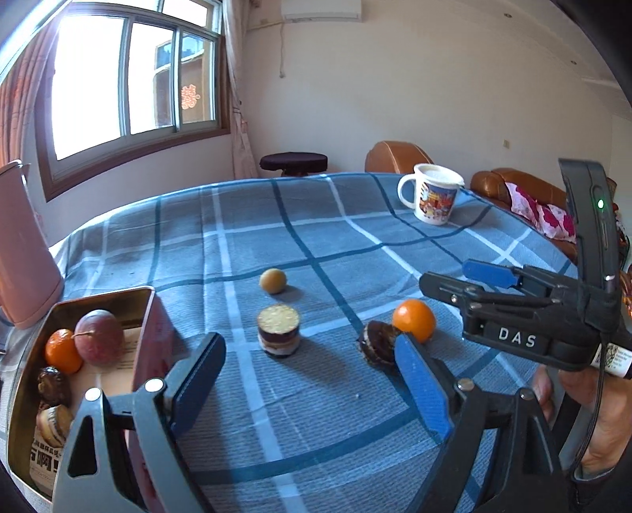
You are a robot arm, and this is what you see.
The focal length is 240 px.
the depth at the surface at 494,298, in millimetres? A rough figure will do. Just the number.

107

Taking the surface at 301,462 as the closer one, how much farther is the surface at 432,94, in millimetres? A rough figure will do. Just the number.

1583

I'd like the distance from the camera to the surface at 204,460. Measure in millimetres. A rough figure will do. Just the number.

109

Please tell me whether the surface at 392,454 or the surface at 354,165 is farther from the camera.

surface at 354,165

